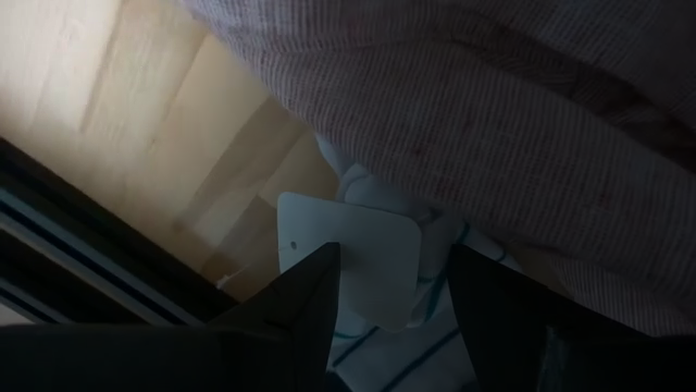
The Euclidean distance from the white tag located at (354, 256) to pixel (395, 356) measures 4.1 cm.
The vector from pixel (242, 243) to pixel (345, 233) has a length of 7.2 cm.
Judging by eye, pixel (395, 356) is 12.0 cm from the camera.
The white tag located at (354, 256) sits 10.7 cm from the camera.
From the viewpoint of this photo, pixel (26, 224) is 15.5 cm away.
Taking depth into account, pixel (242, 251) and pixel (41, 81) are 10.6 cm apart.
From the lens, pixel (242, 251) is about 16.2 cm away.
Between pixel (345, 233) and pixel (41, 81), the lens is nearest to pixel (345, 233).
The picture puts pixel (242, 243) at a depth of 16.0 cm.
